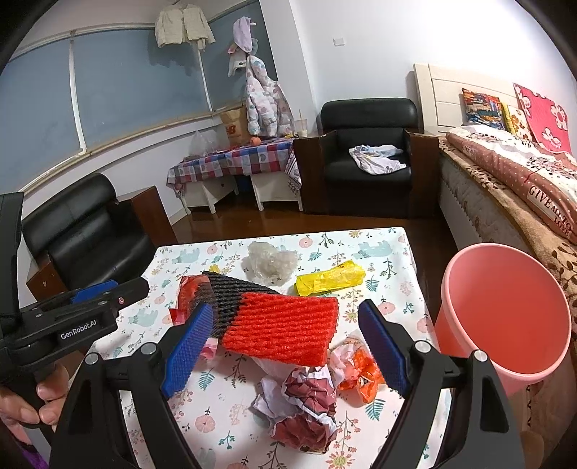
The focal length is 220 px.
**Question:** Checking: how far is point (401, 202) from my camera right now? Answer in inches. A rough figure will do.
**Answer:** 47in.

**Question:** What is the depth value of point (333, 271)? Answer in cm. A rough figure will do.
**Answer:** 28cm.

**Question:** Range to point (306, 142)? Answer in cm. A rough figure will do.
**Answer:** 127cm.

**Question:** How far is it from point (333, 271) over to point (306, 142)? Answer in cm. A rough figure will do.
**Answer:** 119cm.

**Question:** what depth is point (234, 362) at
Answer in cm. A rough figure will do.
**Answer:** 22cm.

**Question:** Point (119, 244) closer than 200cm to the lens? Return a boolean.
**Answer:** True

